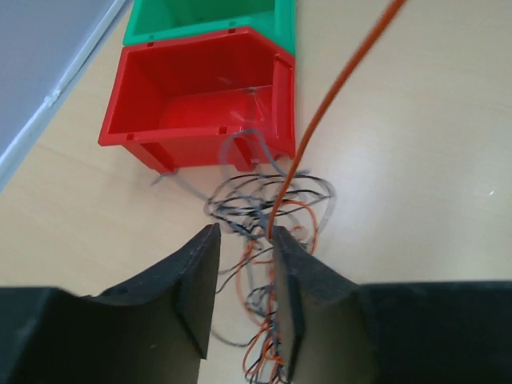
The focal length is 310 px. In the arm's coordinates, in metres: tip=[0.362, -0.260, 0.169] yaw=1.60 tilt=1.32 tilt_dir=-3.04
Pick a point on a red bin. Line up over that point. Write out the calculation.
Red bin: at (187, 92)
Where the gripper would land: (294, 279)
Gap right in the picture ≈ -0.115 m
Gap up in the picture ≈ 0.224 m
Picture right, in the arm's axes = (cos(yaw), sin(yaw)) = (cos(1.60), sin(1.60)) = (-0.029, 1.000)
Picture up, in the arm's axes = (-sin(yaw), cos(yaw)) = (-1.000, -0.029)
Move = gap right · picture right + gap up · picture up = -0.115 · (-0.029, 1.000) + 0.224 · (-1.000, -0.029) = (-0.221, -0.121) m
New position = tip + move = (0.362, -0.260) + (-0.221, -0.121) = (0.141, -0.381) m
Length of the move = √((-0.221)² + (-0.121)²) = 0.252 m
Lined up already (within 0.02 m)? 0.252 ≥ 0.02, so no
